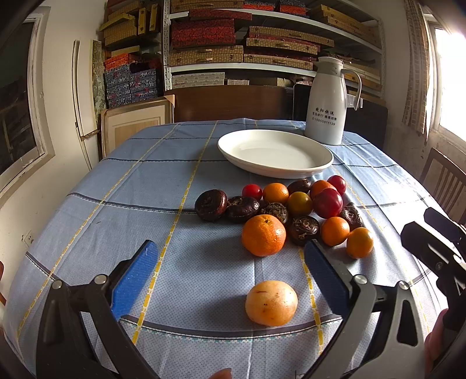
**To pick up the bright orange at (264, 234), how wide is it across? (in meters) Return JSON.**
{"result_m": 0.046}

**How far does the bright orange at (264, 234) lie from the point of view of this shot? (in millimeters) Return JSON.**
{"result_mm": 168}

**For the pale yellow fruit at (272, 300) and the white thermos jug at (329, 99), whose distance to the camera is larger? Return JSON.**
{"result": "white thermos jug"}

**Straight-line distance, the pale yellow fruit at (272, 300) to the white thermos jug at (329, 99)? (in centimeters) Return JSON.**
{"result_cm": 56.2}

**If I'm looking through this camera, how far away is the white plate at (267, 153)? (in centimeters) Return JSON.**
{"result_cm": 40.5}

